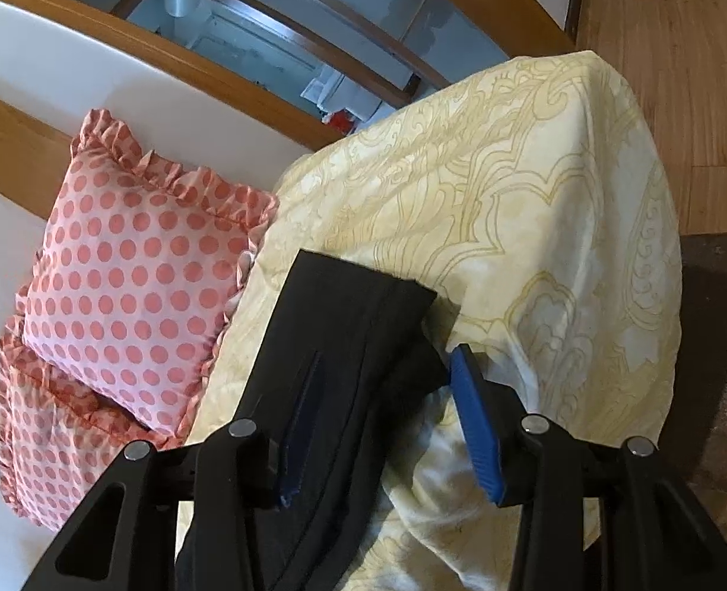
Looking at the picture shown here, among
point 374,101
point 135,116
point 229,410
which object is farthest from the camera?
point 374,101

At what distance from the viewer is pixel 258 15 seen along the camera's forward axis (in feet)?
5.79

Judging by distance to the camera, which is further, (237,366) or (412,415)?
(237,366)

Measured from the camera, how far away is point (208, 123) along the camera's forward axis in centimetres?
61.0

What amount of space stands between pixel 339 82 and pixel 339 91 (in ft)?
0.25

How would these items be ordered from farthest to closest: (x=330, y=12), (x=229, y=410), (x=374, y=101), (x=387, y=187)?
1. (x=374, y=101)
2. (x=330, y=12)
3. (x=229, y=410)
4. (x=387, y=187)

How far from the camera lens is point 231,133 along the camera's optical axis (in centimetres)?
63.4

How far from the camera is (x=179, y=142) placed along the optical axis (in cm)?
59.3

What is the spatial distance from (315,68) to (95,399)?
142.22 inches

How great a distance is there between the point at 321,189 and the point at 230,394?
0.23 m

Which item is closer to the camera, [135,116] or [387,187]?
[387,187]

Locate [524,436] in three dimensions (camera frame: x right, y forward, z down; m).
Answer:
(0.037, 0.075, 0.034)

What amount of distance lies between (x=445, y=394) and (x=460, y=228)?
0.223 feet

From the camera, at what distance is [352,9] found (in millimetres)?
952

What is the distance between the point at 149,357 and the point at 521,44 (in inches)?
63.51

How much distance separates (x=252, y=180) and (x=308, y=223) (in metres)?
0.41

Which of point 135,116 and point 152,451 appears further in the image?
point 135,116

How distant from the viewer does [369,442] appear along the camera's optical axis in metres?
0.13

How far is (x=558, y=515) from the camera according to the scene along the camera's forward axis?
51 millimetres

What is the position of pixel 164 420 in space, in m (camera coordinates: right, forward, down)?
(-0.324, 0.506, 0.207)

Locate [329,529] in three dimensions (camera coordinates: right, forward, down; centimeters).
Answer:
(-1.5, 12.3, 9.3)

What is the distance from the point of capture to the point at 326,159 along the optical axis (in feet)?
1.13

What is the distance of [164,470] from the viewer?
0.07 meters
